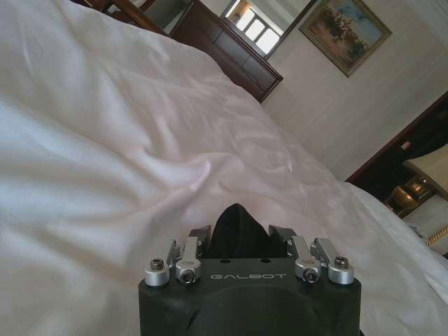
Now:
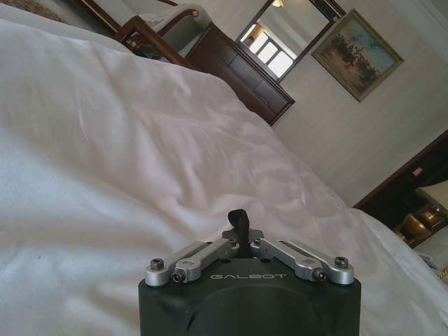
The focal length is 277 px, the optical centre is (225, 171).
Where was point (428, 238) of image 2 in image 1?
[416, 209]
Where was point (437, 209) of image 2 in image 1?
[424, 180]
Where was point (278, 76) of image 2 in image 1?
[266, 53]
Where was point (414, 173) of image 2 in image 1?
[402, 146]
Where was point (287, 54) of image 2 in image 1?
[274, 31]
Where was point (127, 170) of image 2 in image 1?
[85, 114]
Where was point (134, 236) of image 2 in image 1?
[92, 179]
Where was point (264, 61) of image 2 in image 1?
[252, 39]
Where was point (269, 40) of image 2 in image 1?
[255, 17]
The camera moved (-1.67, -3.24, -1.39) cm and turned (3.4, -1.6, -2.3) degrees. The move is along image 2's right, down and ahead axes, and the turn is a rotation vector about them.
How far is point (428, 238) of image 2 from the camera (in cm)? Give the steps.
Match in image 1: (416, 209)
Lens distortion: small
Corrected for the turn = (416, 209) rotated by (-3.4, 1.6, 2.3) degrees = (428, 235)
Disparity in y = 235 − 238 = -3 px, too small to triangulate
Estimated depth ≈ 236.3 cm
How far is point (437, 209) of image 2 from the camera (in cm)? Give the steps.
Match in image 1: (424, 180)
Lens distortion: small
Corrected for the turn = (424, 180) rotated by (-3.4, 1.6, 2.3) degrees = (436, 205)
Disparity in y = 205 − 209 = -4 px, too small to triangulate
Estimated depth ≈ 221.1 cm
